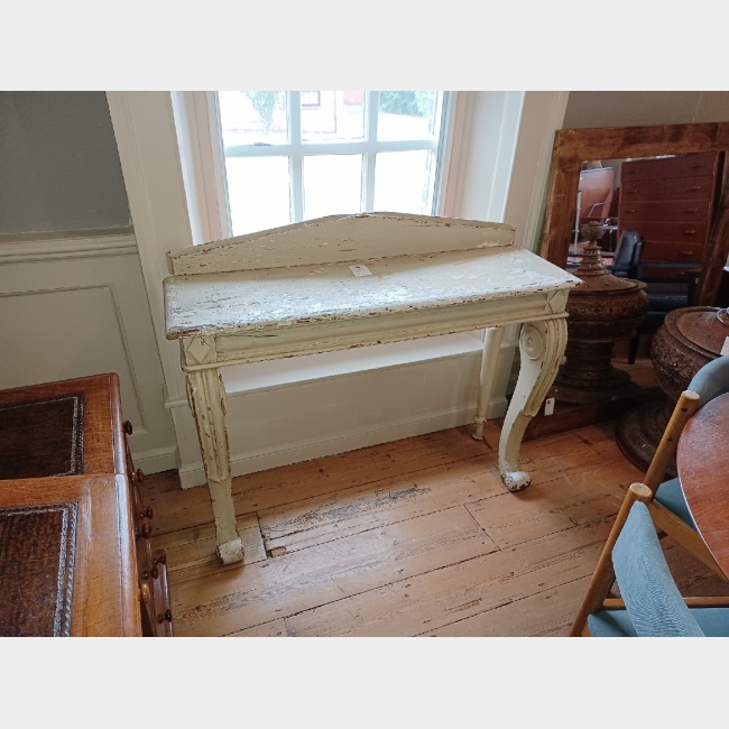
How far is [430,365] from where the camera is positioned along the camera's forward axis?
2158mm

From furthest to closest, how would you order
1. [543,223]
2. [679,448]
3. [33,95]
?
[543,223] > [33,95] > [679,448]

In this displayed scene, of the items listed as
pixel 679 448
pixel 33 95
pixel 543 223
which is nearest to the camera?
pixel 679 448

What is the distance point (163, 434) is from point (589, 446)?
1.88 metres

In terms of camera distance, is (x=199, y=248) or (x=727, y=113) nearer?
(x=199, y=248)

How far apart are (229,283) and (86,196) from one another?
0.54m

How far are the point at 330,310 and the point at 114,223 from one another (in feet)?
2.71

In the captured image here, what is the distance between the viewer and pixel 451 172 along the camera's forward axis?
2.10m

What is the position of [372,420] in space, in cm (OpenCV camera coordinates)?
(4, 25, 219)

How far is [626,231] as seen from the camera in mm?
2184

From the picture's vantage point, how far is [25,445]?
1.09 metres

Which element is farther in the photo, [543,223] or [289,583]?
[543,223]

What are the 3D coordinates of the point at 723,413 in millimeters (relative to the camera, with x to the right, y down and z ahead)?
(888, 120, 1213)

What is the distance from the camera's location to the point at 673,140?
6.60 ft

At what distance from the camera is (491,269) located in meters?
1.66

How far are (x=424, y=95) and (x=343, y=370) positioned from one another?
1.14 meters

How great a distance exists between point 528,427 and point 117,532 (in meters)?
1.85

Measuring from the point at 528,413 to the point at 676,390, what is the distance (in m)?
0.61

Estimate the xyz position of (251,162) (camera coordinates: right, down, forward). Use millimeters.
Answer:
(-424, -762, 1849)

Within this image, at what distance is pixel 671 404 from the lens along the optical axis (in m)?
2.19

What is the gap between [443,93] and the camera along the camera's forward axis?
1.96 metres

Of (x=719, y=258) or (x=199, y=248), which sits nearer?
(x=199, y=248)

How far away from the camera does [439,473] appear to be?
6.86 ft
